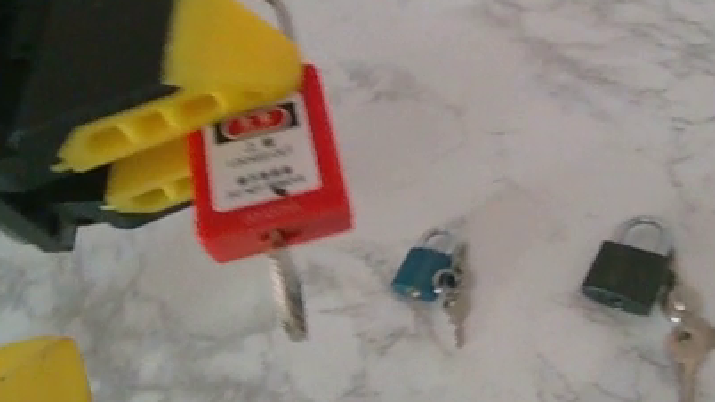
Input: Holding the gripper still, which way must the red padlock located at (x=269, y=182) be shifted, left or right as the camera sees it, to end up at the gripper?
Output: right
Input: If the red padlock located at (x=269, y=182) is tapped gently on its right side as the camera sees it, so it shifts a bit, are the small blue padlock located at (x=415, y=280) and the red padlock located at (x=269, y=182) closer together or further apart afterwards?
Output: further apart
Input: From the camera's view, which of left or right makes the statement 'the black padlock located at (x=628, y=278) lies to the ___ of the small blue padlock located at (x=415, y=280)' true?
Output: right
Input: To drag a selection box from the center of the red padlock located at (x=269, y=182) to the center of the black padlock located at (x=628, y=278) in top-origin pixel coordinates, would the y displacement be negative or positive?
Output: positive
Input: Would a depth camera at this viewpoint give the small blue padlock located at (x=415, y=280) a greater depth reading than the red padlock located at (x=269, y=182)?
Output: yes
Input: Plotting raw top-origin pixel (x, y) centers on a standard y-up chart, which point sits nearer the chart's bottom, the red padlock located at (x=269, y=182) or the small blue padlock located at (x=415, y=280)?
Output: the red padlock
